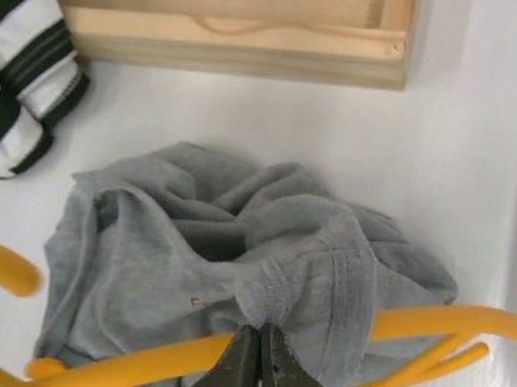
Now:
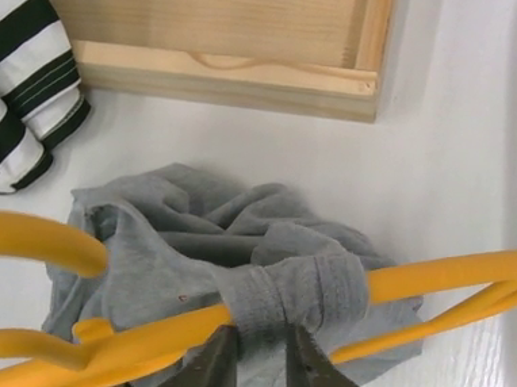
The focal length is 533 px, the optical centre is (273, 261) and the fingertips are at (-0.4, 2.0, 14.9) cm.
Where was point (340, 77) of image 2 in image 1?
[362, 39]
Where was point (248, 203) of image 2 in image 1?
[261, 186]
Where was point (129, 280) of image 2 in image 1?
[132, 274]
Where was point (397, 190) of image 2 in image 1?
[426, 165]
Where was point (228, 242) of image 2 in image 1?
[238, 230]
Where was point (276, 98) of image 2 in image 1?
[291, 65]
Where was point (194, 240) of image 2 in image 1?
[201, 228]
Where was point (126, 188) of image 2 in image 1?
[126, 172]
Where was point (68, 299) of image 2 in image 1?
[68, 294]
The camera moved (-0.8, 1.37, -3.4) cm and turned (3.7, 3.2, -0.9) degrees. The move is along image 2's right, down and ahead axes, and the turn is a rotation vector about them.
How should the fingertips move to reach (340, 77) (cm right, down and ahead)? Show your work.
Same point in image 1: (362, 39)
Lens distortion: small
Without the rotation = (362, 39) rotated by (-3.7, -3.2, 0.9) degrees = (333, 81)
Disparity in x = 333 - 340 = -7 px, too small to triangulate
Depth ≈ 33.3 cm
Right of the camera = (x - centre x) * depth / focal length = (340 - 273) * 33.3 / 533 = 4.2 cm
Down from the camera = (y - centre y) * depth / focal length = (77 - 261) * 33.3 / 533 = -11.5 cm
From the fingertips = (right, down, depth) - fingertips = (4.2, -11.5, 33.3) - (-0.4, 2.0, 14.9) = (4.6, -13.5, 18.4) cm
Between the fingers? no
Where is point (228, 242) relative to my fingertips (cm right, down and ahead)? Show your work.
Same point in image 1: (238, 230)
Lens distortion: small
Without the rotation = (238, 230) rotated by (-3.7, -3.2, 0.9) degrees = (208, 264)
Disparity in y = 264 - 242 = 22 px
Pixels from centre = 264 - 261 = 3 px
Depth = (focal length * move down - pixels from centre * move ahead) / disparity = (533 * 1.37 - 3 * (-3.4)) / 22 = (730.21 - (-10.2)) / 22 = 740.41 / 22 = 33.7 cm
Right of the camera = (x - centre x) * depth / focal length = (228 - 273) * 33.7 / 533 = -2.8 cm
Down from the camera = (y - centre y) * depth / focal length = (242 - 261) * 33.7 / 533 = -1.2 cm
From the fingertips = (right, down, depth) - fingertips = (-2.8, -1.2, 33.7) - (-0.4, 2.0, 14.9) = (-2.4, -3.2, 18.8) cm
Between the fingers? no
